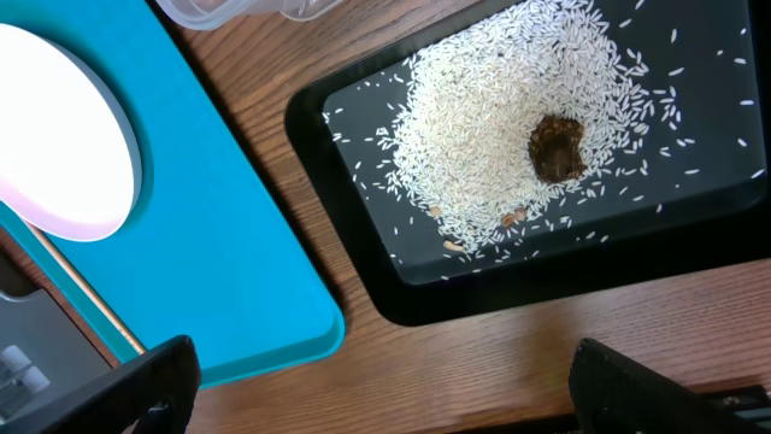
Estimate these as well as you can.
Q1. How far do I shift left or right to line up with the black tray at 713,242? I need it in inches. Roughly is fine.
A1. 8 to the right

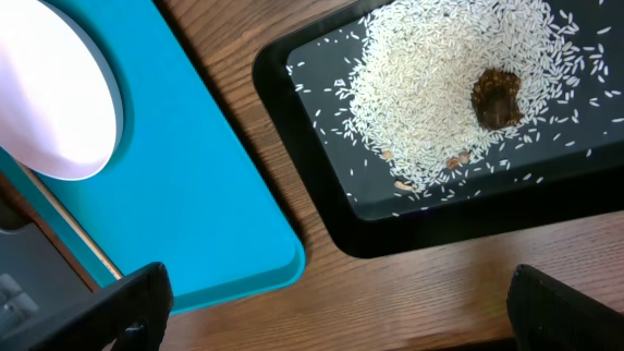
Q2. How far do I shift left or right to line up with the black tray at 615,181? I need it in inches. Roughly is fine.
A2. 8 to the right

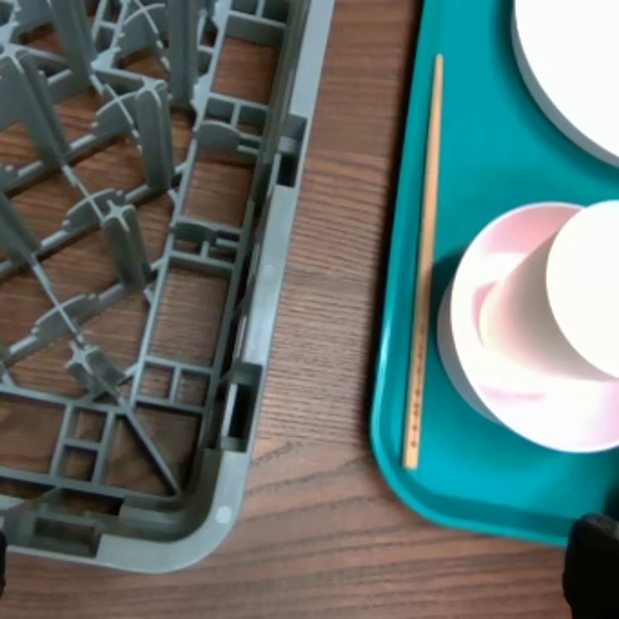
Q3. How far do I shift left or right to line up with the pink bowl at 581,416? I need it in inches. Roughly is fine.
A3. 6 to the right

